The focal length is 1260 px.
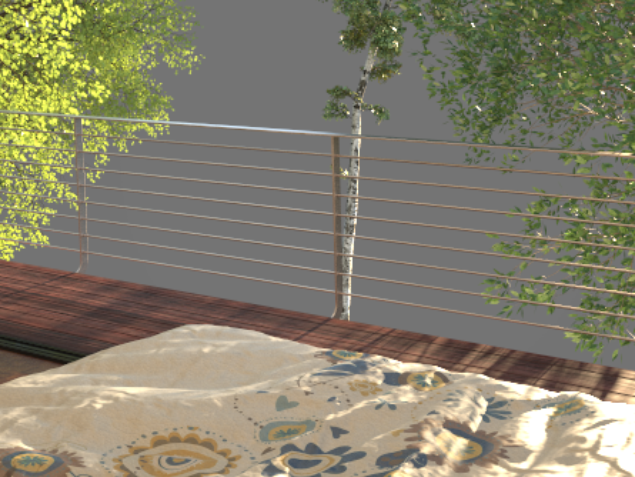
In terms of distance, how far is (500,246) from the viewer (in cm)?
906

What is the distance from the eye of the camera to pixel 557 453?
2081 mm

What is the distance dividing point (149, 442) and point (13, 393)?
394 mm

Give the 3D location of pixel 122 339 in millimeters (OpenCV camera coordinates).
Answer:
(-752, 387, 5165)

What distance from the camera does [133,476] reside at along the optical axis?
2124 millimetres

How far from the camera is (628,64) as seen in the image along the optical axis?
6833 millimetres

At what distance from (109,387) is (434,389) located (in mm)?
616

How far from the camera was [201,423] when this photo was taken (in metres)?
2.30

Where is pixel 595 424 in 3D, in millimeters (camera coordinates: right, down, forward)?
(475, 320, 2148)

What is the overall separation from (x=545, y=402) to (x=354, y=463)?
1.43ft

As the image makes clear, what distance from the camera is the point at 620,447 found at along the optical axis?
202 cm

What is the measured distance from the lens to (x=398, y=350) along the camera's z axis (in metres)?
4.81

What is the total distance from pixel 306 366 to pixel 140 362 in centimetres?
35

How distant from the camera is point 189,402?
238 cm

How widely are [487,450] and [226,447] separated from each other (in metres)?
0.45

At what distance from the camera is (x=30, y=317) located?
5.57 metres

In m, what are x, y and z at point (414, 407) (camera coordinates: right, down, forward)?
(0.18, 0.31, 2.33)

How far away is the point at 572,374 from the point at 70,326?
2.14 metres
